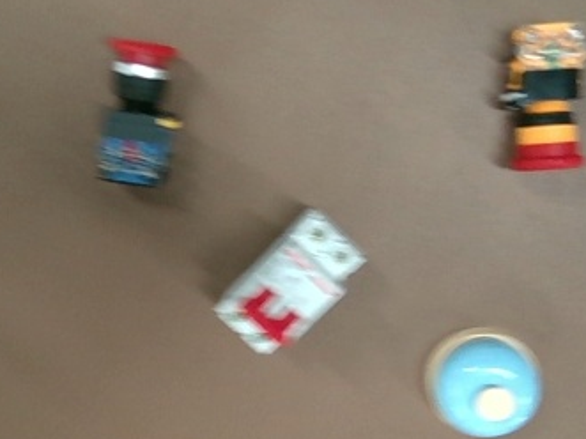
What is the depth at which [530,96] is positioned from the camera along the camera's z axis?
1.204 ft

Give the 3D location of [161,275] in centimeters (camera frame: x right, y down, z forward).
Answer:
(-8.0, 3.4, 41.5)

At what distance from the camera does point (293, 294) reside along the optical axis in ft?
1.15

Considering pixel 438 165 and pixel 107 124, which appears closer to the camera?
pixel 107 124

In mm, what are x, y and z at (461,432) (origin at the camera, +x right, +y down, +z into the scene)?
(105, 134, 422)

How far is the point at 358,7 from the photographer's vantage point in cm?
38.9

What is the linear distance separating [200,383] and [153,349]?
0.120 ft

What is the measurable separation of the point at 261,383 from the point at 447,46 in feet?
0.74

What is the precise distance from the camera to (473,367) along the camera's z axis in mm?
387

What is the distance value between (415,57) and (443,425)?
0.22 metres

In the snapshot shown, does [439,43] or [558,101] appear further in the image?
[439,43]

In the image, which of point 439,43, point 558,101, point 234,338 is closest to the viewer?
point 558,101

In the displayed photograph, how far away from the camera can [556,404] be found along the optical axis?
417 millimetres

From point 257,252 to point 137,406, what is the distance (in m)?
0.13

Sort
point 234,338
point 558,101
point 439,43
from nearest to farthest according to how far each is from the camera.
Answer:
point 558,101
point 439,43
point 234,338

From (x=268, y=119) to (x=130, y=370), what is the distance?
7.01 inches

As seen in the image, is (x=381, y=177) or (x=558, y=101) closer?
(x=558, y=101)

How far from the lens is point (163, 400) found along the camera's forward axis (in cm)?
42.6

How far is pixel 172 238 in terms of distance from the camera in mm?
411

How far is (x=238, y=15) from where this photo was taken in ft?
1.29

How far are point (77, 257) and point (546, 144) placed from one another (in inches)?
10.91

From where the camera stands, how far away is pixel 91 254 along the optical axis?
1.360ft

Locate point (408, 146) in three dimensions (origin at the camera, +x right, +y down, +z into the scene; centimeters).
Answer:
(6.6, -4.1, 39.9)
